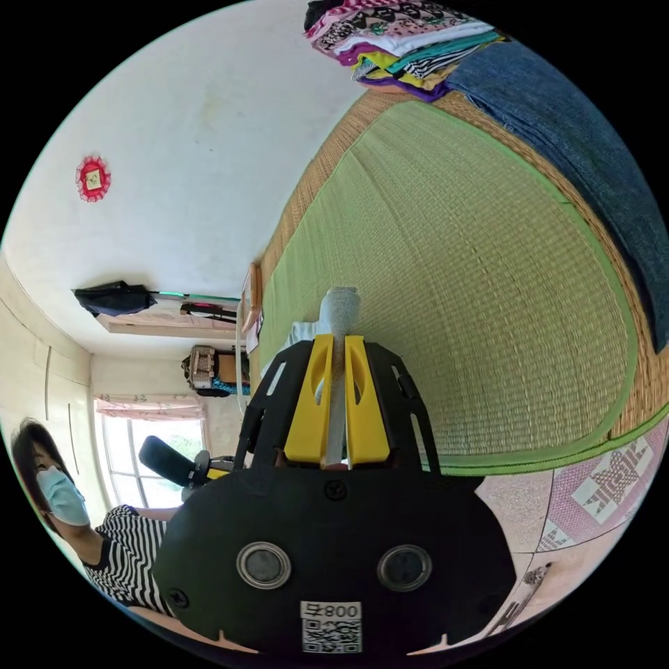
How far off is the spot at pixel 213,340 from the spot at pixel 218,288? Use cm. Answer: about 125.3 cm
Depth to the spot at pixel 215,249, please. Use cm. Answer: about 124.1 cm
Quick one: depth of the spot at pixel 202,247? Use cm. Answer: about 117.5 cm
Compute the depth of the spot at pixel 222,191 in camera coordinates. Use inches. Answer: about 33.2 in
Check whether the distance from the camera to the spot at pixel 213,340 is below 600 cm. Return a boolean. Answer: true
